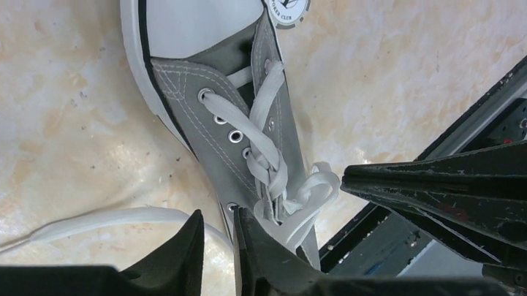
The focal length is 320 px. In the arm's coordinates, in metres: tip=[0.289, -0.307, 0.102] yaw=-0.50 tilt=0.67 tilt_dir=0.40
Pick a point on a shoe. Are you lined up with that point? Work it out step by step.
Shoe: at (228, 109)
Going straight down, the gripper lands at: (167, 163)
Gap right in the image ≈ 0.018 m
Gap up in the image ≈ 0.044 m
Image right, in the arm's axes = (cos(yaw), sin(yaw)) = (cos(-0.50), sin(-0.50)) = (0.878, -0.479)
Image up, in the arm's axes = (-sin(yaw), cos(yaw)) = (0.479, 0.878)
Move = gap right × image right + gap up × image up = 0.018 × (0.878, -0.479) + 0.044 × (0.479, 0.878) = (0.037, 0.030) m
Target = tip + move = (0.289, -0.307) + (0.037, 0.030) = (0.326, -0.277) m
Length of the move = √(0.037² + 0.030²) = 0.048 m
Lined up (within 0.02 m)? 0.048 ≥ 0.02, so no
